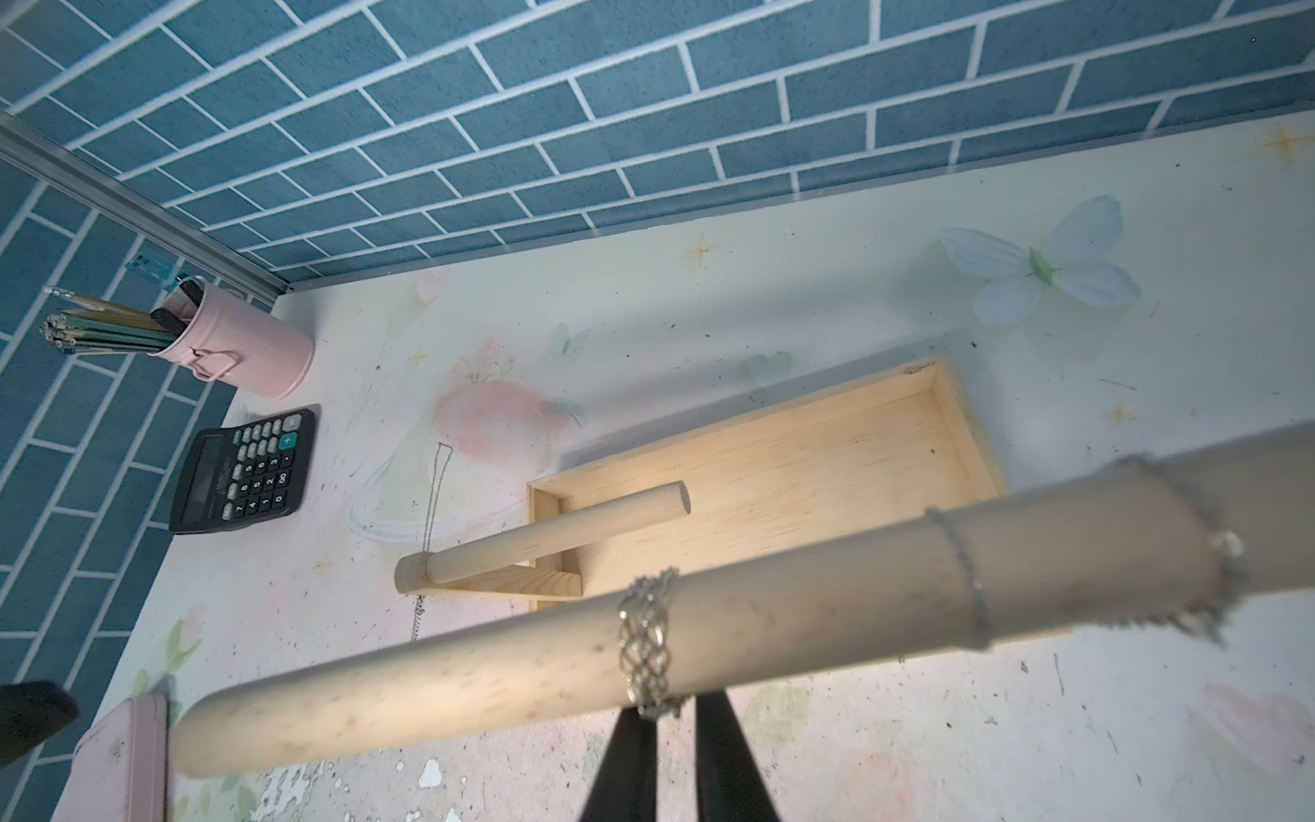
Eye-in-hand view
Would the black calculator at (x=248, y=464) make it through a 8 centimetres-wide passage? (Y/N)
N.
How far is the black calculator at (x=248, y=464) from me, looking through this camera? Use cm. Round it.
52 centimetres.
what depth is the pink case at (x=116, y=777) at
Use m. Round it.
0.42 metres.
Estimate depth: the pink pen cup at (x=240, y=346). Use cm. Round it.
52 centimetres.
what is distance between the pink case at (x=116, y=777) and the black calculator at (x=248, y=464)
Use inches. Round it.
11 inches.
